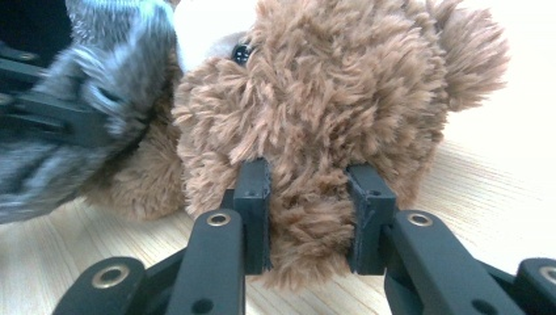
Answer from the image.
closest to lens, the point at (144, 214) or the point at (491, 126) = the point at (491, 126)
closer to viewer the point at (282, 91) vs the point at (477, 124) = the point at (282, 91)
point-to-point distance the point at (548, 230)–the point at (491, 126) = 6.5cm
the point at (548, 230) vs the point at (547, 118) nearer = the point at (548, 230)
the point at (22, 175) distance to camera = 14.6cm
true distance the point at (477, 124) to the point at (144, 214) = 21.8cm
